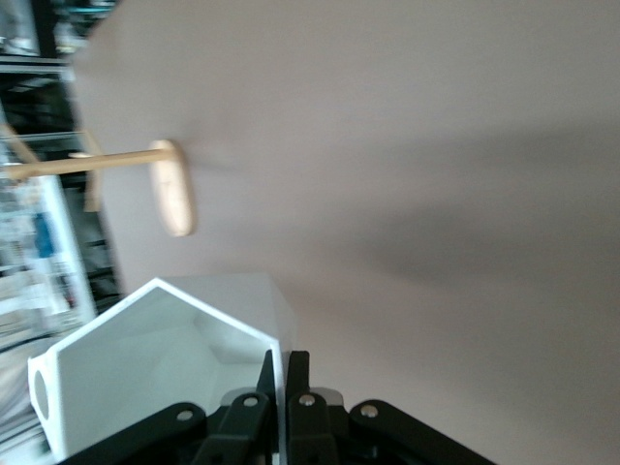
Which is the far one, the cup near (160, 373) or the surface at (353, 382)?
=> the surface at (353, 382)
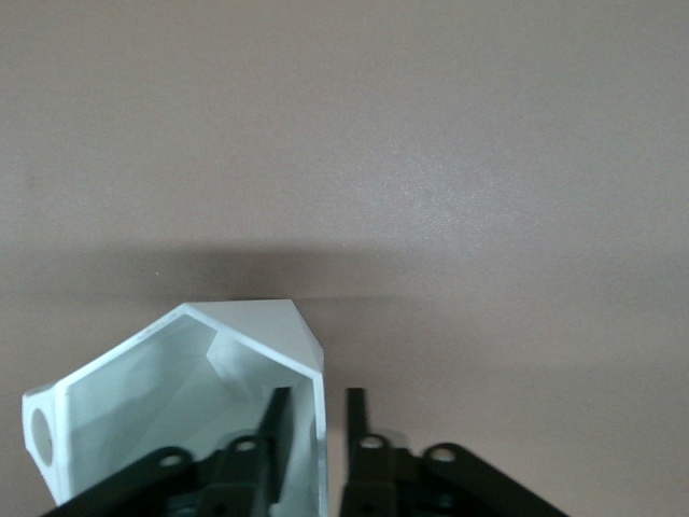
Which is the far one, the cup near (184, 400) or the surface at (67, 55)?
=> the surface at (67, 55)
